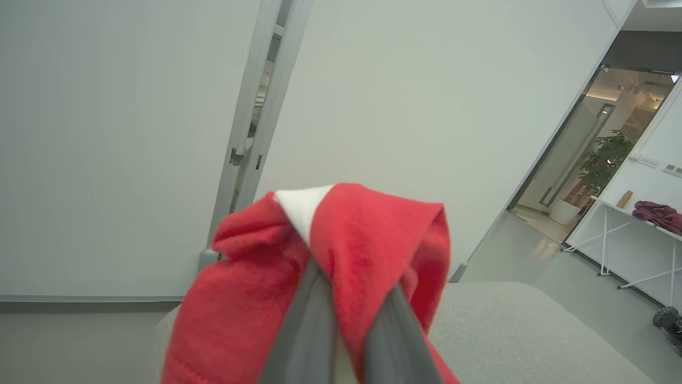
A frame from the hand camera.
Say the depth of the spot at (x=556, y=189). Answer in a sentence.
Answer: Measured from the camera, the spot at (x=556, y=189) is 4.198 metres away.
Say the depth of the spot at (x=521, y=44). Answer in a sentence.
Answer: In camera coordinates, the spot at (x=521, y=44) has a depth of 0.724 metres.
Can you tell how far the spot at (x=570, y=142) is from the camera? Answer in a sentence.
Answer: The spot at (x=570, y=142) has a depth from the camera of 3.850 metres.
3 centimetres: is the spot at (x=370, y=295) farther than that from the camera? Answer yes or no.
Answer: Yes.
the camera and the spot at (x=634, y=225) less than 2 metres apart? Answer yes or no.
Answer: No.
